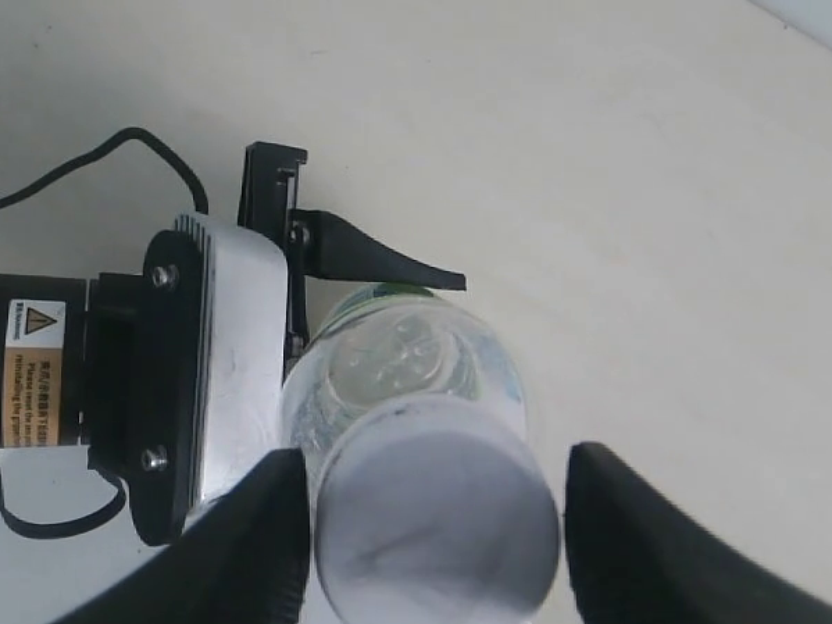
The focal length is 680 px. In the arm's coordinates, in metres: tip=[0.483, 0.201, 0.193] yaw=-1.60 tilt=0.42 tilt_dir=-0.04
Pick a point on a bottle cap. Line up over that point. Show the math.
Bottle cap: at (438, 537)
Spot straight below the gripper: (437, 499)
Gap right in the image ≈ 0.000 m
Gap up in the image ≈ -0.001 m
Image right, in the arm's axes = (cos(yaw), sin(yaw)) = (cos(-1.60), sin(-1.60)) = (-0.029, -1.000)
Image up, in the arm's axes = (-sin(yaw), cos(yaw)) = (1.000, -0.029)
Move = gap right × image right + gap up × image up = 0.000 × (-0.029, -1.000) + (-0.001) × (1.000, -0.029) = (-0.001, 0.000) m
Target = tip + move = (0.483, 0.201) + (-0.001, 0.000) = (0.482, 0.201) m
Length of the move = √((-0.001)² + 0.000²) = 0.001 m
Lined up already (within 0.02 m)? 0.001 < 0.02, so yes
